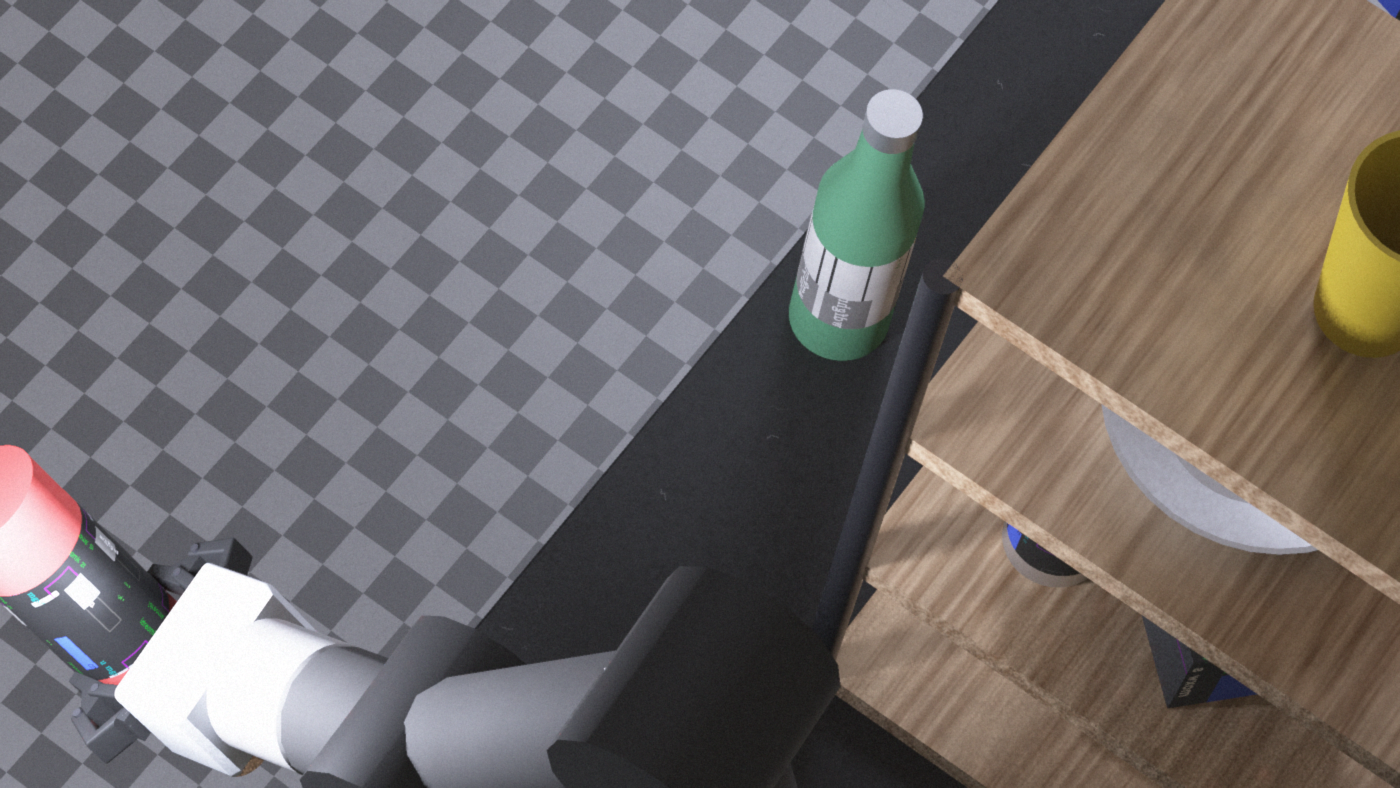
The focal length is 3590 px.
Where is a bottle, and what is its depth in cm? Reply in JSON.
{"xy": [73, 578], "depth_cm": 171.7}
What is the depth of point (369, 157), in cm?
298.4
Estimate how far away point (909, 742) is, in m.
1.993
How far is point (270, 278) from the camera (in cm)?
292.4
